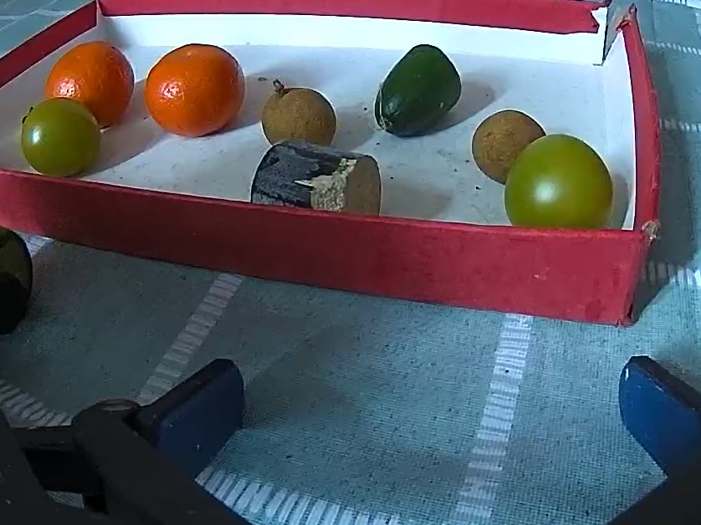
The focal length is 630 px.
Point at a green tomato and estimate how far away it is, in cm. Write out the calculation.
Pixel: (556, 184)
Edges: (507, 179), (612, 182)
Size in pixels = sqrt((612 - 507)^2 + (182 - 179)^2) = 105 px
True size ≈ 3.2 cm
Distance from the camera = focal length * true size / size in pixels = 630 * 3.2 / 105 = 19.2 cm
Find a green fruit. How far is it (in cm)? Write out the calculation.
Pixel: (422, 85)
Edges: (382, 127), (449, 60)
Size in pixels = sqrt((449 - 382)^2 + (127 - 60)^2) = 95 px
True size ≈ 3.9 cm
Distance from the camera = focal length * true size / size in pixels = 630 * 3.9 / 95 = 25.9 cm
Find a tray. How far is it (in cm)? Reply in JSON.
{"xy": [556, 59], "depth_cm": 30.7}
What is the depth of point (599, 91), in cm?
28.4
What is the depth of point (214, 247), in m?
0.18
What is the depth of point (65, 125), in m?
0.22
